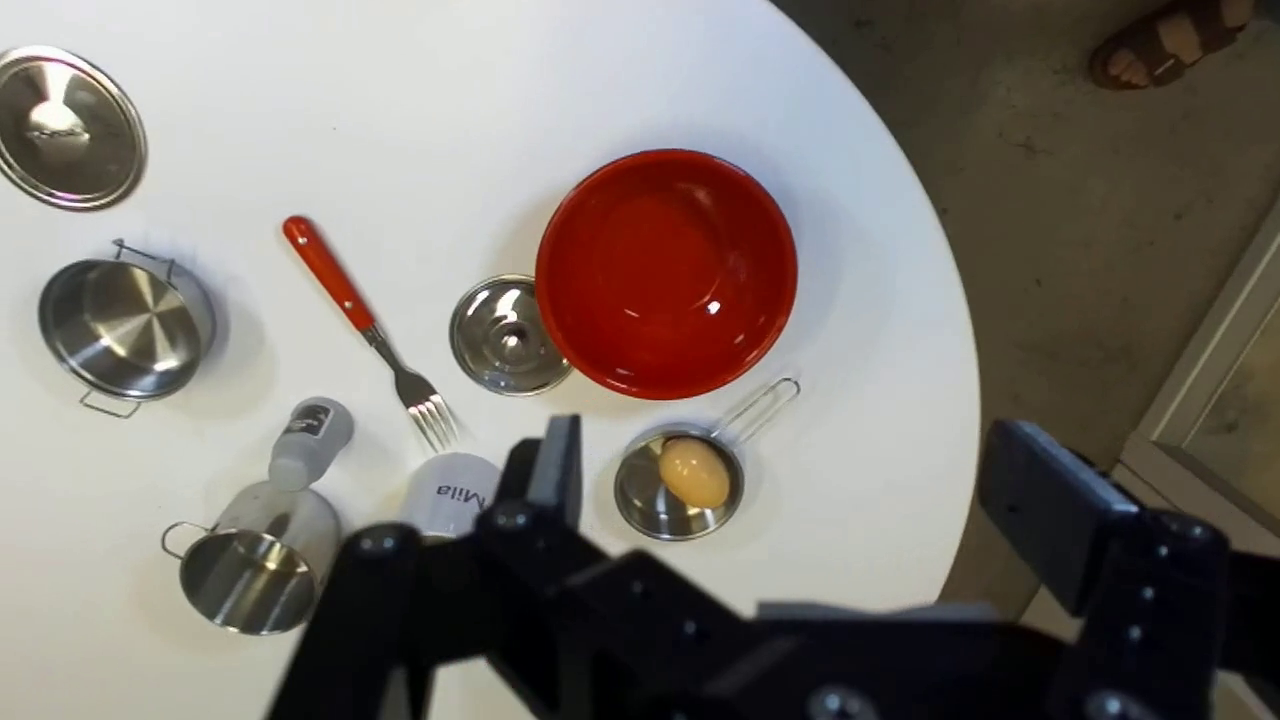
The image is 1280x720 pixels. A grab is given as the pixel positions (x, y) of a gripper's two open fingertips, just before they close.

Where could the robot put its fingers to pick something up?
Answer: [[268, 425], [345, 471]]

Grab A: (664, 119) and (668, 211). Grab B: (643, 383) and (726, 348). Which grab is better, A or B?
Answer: A

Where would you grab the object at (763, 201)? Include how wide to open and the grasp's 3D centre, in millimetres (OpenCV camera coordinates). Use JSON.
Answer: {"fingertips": [[700, 255], [818, 254]], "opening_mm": 76, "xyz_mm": [76, -70, 473]}

